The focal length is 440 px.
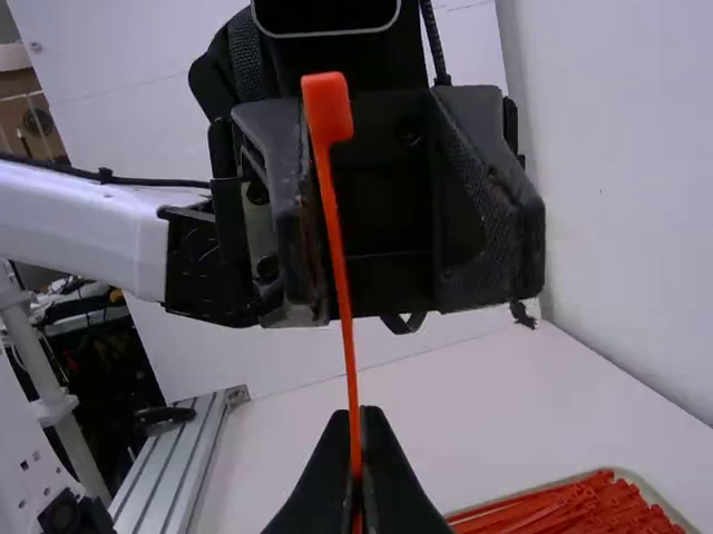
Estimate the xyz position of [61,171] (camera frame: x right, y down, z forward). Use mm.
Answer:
(-176, -60, 257)

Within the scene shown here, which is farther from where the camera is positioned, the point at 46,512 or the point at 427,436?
the point at 427,436

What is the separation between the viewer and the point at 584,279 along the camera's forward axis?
75.9 cm

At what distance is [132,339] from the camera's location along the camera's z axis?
1.797m

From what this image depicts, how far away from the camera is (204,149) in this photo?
0.751 metres

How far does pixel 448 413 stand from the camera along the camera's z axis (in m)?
0.677

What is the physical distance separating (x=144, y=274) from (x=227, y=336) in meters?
0.632

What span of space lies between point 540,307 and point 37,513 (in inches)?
33.77

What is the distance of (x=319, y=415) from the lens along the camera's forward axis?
2.480 feet

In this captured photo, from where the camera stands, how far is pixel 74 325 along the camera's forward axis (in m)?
1.630

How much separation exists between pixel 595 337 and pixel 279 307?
2.619 ft

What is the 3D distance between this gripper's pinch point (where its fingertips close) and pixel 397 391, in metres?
0.701

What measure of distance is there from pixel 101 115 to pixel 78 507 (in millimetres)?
617

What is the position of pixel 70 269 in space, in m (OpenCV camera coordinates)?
(-0.159, -0.001, 0.240)

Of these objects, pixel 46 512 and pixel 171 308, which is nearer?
pixel 171 308

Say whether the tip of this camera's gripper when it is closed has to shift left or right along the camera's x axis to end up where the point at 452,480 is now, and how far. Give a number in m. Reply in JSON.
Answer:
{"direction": "right", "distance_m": 0.118}

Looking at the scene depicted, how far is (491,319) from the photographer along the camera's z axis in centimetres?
88.9

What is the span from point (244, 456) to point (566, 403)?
0.500 meters

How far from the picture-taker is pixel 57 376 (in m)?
1.651

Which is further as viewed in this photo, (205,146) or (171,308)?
(205,146)

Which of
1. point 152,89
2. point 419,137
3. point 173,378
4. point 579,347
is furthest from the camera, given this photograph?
point 173,378

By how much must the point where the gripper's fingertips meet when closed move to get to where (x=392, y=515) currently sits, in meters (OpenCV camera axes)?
(0.004, -0.004, -0.040)

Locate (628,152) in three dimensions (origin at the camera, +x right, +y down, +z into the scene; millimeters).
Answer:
(367, -162, 586)

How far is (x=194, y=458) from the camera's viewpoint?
2.173ft

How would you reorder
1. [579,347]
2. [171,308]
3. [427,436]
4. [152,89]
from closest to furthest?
[171,308], [427,436], [152,89], [579,347]

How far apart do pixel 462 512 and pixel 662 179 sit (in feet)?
1.548

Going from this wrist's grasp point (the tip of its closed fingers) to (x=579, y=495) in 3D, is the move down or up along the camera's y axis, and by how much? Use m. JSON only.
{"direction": "down", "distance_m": 0.205}
